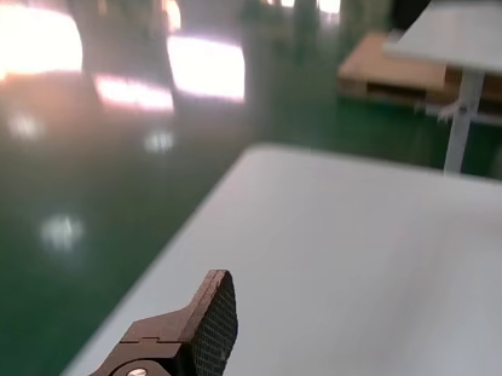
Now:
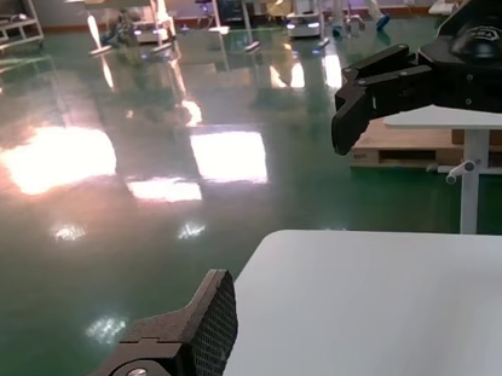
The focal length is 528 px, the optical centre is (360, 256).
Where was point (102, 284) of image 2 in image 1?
[61, 186]
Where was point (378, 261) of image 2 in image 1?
[363, 195]
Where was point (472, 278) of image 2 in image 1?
[459, 224]
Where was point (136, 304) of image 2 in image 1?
[97, 212]
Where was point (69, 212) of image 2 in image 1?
[29, 106]
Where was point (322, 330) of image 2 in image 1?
[299, 260]
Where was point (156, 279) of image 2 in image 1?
[120, 188]
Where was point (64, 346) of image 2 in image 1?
[17, 246]
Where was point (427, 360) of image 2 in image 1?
[406, 303]
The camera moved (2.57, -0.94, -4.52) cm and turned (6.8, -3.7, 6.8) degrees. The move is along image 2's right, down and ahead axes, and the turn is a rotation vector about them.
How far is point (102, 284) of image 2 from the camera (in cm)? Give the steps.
In image 1: (61, 186)
Lens distortion: small
Without the rotation = (61, 186) rotated by (-6.8, 3.7, -6.8) degrees = (103, 283)
Parallax in x = 103 - 102 = 1 px, too small to triangulate
Estimated depth ≈ 218.9 cm
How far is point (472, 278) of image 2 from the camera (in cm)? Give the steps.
In image 1: (459, 224)
Lens distortion: small
Without the rotation = (459, 224) rotated by (-6.8, 3.7, -6.8) degrees = (494, 273)
Parallax in x = 494 - 472 = 22 px
Pixels from centre = 494 - 360 = 134 px
Depth = (focal length × move right - pixels from centre × move ahead) / parallax = (528 × 2.57 - 134 × (-4.52)) / 22 = (1356.96 - (-605.68)) / 22 = 1962.64 / 22 = 89.2 cm
